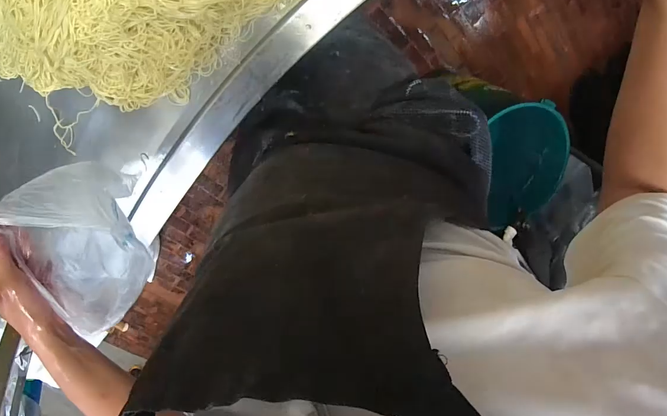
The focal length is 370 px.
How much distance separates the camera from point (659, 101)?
0.227 metres

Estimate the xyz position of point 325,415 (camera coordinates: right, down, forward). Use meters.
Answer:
(-0.007, 0.104, 0.163)

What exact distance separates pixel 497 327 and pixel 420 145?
0.259 m

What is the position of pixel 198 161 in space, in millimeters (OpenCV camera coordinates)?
(-194, -68, 494)

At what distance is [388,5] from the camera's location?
45.85 inches

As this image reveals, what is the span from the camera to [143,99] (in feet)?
1.459

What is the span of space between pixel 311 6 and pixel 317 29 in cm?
3.3

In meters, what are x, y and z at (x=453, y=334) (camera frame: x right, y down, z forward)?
(0.054, 0.058, 0.154)

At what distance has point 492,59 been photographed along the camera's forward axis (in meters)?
1.332

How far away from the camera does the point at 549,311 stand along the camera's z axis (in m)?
0.147

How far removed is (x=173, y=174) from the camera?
0.496m

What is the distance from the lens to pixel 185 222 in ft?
1.701

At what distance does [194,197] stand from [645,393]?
0.540 meters

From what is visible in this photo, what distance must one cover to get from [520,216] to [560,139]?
306 mm

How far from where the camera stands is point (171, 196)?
20.02 inches

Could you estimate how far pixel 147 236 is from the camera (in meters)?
0.525
